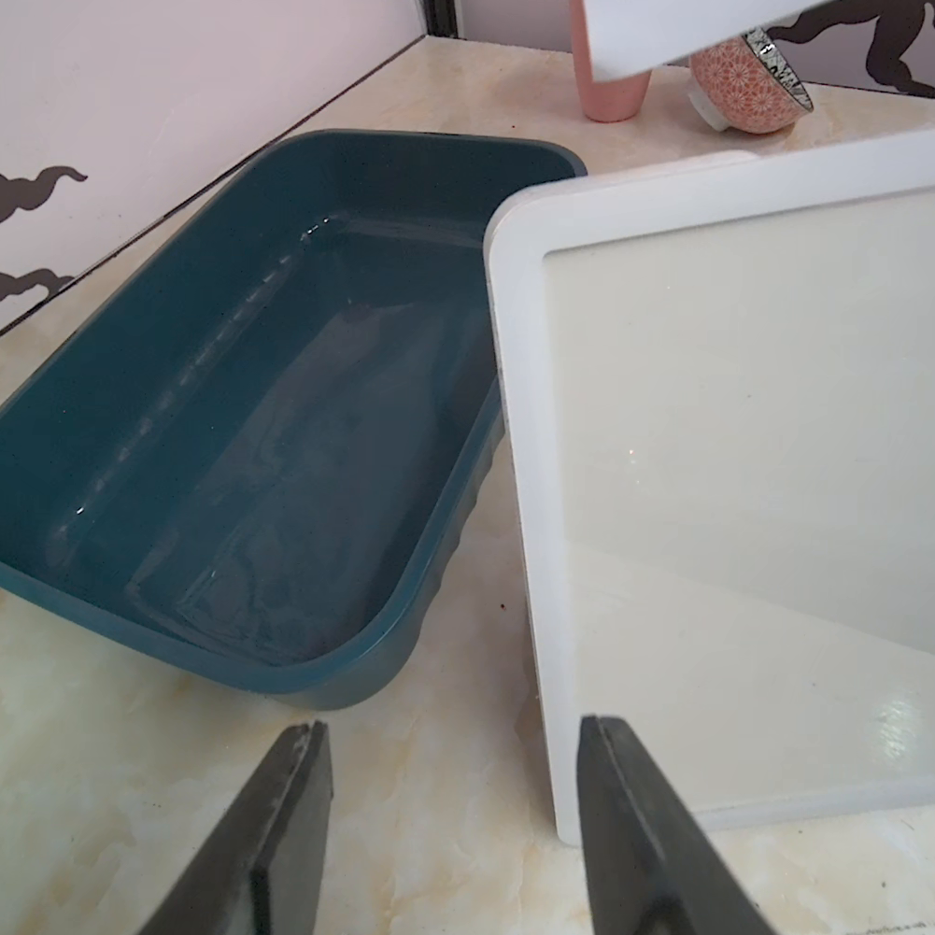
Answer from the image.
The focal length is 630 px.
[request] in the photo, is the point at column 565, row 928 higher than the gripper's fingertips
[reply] No.
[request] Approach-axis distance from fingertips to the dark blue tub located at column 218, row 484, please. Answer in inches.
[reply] In the gripper's forward direction, the gap from the tips to the dark blue tub located at column 218, row 484 measures 9.4 in.
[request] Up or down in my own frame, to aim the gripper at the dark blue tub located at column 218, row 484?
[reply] In the gripper frame, pointing straight at the dark blue tub located at column 218, row 484 requires the gripper to move down.
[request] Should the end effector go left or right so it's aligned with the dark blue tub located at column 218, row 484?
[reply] With respect to the fingers, the dark blue tub located at column 218, row 484 is located on the left.
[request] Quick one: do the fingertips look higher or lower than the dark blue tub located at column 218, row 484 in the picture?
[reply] In the picture, the fingertips appear lower than the dark blue tub located at column 218, row 484.
